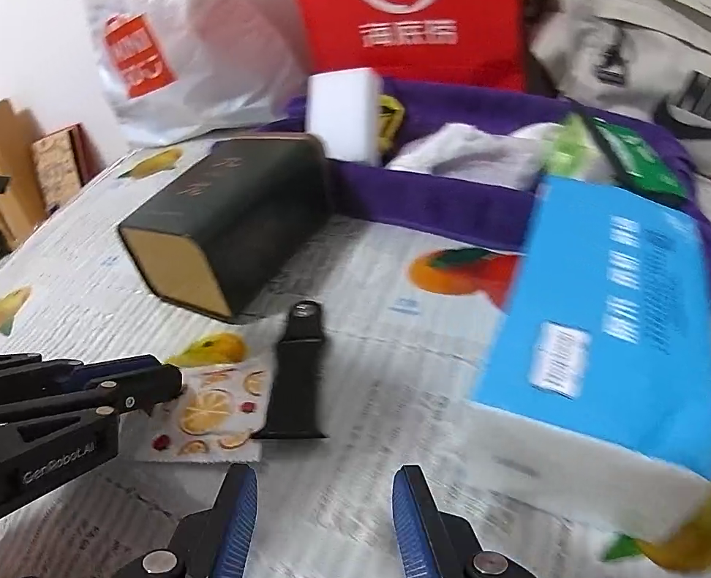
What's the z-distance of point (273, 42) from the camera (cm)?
45.3 cm
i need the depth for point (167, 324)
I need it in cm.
26.0 cm
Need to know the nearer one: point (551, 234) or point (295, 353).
point (551, 234)
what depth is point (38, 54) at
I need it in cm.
64.7 cm
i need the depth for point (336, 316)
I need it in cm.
24.3 cm
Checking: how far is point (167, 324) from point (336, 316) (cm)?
10.6 cm
